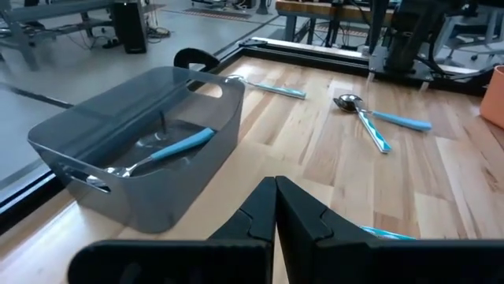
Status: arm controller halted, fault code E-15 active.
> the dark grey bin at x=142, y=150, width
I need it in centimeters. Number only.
19.8
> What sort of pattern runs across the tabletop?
Wood-grain planks
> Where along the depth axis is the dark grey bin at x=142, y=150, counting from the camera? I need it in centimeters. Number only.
32.9
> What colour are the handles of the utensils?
The handles are light blue.
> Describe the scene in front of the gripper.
A wooden tabletop holds several utensils, with a translucent container at the left that has another utensil inside it. Black gripper fingers reach in from the bottom of the view. Behind the table is a room with a pale floor, cables and other furniture.
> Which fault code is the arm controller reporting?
E-15
